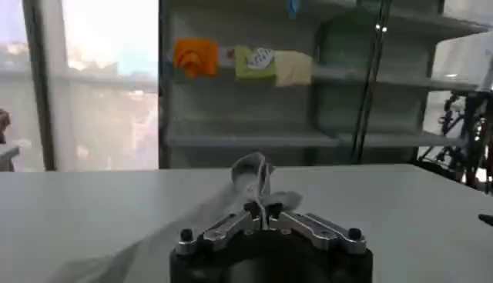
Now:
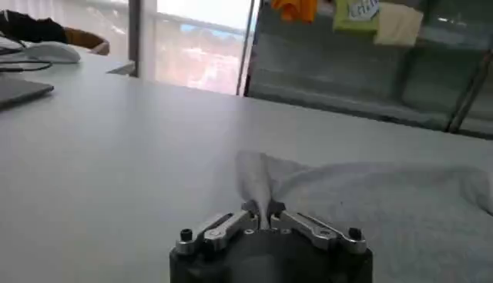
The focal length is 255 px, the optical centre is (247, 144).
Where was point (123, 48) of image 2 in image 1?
[32, 117]
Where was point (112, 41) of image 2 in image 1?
[12, 112]
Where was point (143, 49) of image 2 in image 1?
[56, 116]
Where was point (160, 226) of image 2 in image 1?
out of view
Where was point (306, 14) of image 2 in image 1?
[208, 69]
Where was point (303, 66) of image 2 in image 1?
[223, 110]
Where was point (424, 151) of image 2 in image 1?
[305, 197]
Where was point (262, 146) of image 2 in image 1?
[125, 245]
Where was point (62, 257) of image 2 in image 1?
out of view
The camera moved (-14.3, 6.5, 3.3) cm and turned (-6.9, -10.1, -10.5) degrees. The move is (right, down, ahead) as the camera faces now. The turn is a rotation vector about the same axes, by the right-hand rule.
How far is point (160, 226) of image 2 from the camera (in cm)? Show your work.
Match in image 1: out of view, so can't triangulate
Estimated depth: about 18.7 cm
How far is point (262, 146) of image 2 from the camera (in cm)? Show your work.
Match in image 1: (125, 245)
Lens distortion: small
With the camera's turn undone = (125, 245) rotated by (6.9, 10.1, 10.5) degrees = (168, 188)
Disparity in x = 168 - 262 = -94 px
Pixels from centre = 168 - 247 = -79 px
Depth = (focal length * move right - pixels from centre * move ahead) / disparity = (255 * (-14.3) - (-79) * 3.3) / (-94) = (-3646.5 - (-260.7)) / (-94) = -3385.8 / (-94) = 36.0 cm
